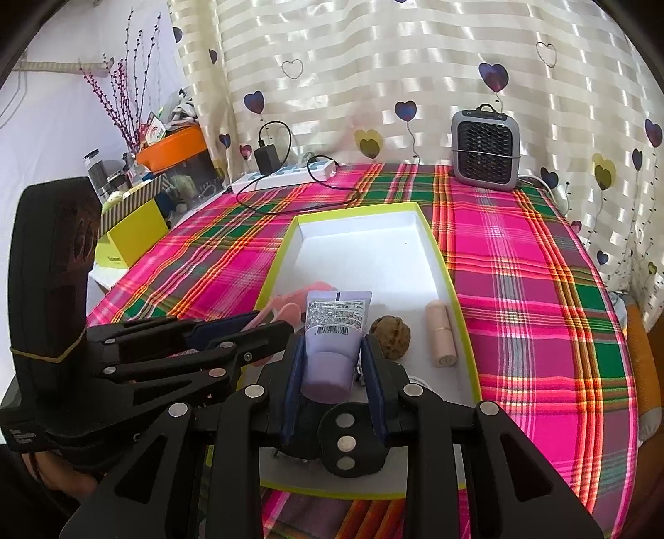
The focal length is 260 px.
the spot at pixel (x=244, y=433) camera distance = 6 centimetres
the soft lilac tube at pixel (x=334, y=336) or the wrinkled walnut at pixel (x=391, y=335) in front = the soft lilac tube
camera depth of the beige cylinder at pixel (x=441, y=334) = 16 centimetres
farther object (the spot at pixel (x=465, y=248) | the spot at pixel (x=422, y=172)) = the spot at pixel (x=422, y=172)
